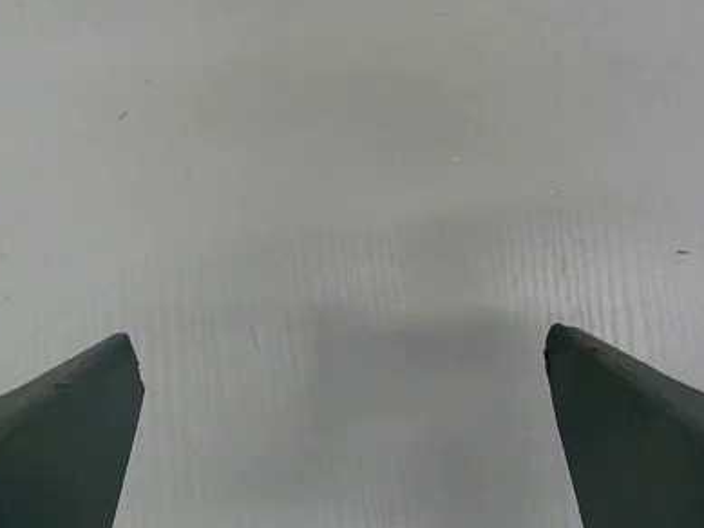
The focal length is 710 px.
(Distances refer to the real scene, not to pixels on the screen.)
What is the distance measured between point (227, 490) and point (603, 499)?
0.560 ft

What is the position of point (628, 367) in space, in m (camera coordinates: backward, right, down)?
(-0.117, 0.046, 0.017)

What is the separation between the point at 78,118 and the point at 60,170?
22 millimetres

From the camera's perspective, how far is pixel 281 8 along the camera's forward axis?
0.27m

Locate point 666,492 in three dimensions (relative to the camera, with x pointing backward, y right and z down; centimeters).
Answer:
(-9.5, 4.3, 3.1)

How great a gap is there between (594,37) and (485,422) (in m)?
0.14

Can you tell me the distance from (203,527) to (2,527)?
0.593 ft

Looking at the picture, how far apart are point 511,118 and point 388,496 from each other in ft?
0.47

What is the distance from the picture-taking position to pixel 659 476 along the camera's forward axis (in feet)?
0.32

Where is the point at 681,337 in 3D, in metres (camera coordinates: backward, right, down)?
(-0.240, 0.112, 0.025)

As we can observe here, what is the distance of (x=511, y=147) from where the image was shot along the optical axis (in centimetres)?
25.3

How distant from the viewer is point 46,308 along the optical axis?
0.28 meters

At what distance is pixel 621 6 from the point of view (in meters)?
0.25

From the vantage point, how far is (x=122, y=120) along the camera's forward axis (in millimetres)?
276

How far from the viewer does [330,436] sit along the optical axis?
0.837 ft

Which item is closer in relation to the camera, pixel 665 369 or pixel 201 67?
pixel 665 369

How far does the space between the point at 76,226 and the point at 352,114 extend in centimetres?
11.6

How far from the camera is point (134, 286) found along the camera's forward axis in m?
0.27

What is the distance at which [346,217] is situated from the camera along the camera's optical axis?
0.26 m
